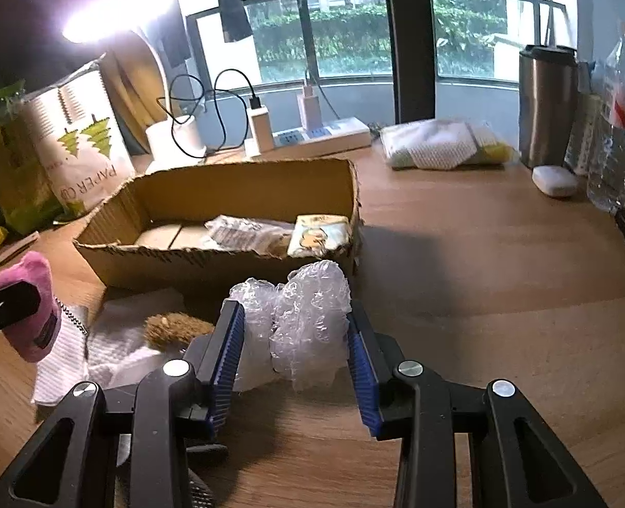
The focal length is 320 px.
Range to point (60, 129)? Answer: 33.0 cm.
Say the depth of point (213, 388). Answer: 7.7 cm.
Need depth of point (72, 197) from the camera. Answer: 38.6 cm.
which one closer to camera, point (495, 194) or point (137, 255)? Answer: Point (137, 255).
